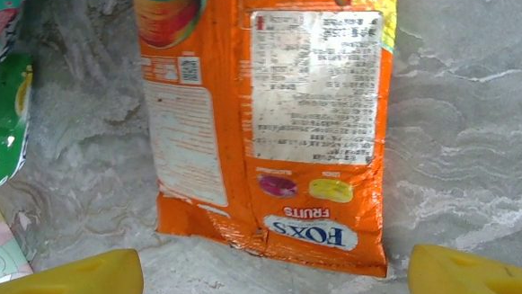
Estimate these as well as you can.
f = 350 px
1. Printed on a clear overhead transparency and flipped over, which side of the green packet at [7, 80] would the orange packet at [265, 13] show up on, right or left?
left
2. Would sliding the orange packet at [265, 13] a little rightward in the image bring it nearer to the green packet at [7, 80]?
no
